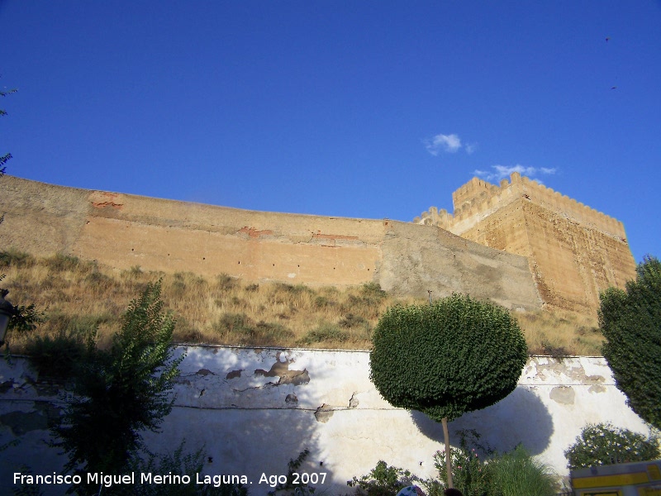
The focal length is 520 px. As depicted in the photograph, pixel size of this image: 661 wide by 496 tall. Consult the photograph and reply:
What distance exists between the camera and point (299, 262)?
18594mm

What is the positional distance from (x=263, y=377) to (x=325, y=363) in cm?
119

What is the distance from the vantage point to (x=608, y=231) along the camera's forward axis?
27.9 meters

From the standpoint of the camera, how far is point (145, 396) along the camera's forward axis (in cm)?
659

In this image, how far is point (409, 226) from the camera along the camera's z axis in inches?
804

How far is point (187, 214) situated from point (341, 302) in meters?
6.22

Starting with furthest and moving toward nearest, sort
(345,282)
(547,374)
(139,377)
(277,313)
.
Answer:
(345,282), (277,313), (547,374), (139,377)

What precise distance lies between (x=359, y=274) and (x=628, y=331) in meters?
9.43

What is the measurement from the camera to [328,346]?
11.0 meters

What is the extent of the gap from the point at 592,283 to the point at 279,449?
21105 mm

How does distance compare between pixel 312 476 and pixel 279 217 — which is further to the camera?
pixel 279 217

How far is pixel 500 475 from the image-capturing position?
823 centimetres

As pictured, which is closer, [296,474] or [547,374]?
[296,474]

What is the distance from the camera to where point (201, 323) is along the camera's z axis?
1183 cm

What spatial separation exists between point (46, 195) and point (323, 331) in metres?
10.6

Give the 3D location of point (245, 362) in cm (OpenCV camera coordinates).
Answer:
(-150, 203, 923)

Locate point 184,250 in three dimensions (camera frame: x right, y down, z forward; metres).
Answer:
(-4.91, 0.07, 17.53)

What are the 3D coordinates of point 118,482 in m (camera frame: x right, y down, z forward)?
(-2.46, 2.72, 6.05)

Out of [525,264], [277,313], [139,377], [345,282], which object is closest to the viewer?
[139,377]

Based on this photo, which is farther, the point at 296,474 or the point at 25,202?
the point at 25,202

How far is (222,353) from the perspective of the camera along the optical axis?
921cm

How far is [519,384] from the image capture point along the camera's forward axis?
414 inches

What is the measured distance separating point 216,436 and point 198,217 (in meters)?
10.9
